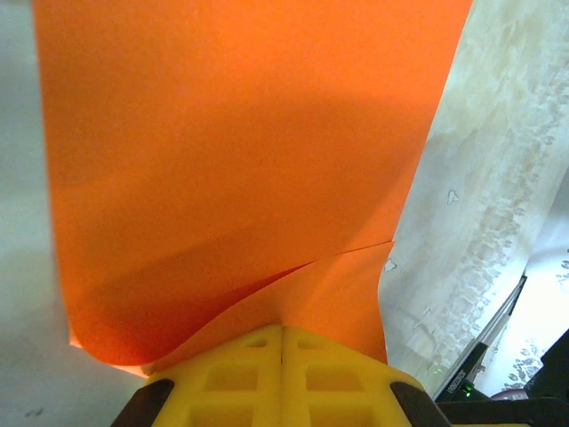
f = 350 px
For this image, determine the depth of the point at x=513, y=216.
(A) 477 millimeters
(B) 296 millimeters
(B)
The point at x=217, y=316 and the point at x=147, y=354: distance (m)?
0.016 meters
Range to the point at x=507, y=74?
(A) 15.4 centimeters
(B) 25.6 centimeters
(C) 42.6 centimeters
(A)
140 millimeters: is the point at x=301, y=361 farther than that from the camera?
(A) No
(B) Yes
(A)
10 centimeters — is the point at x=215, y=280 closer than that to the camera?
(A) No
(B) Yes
(B)
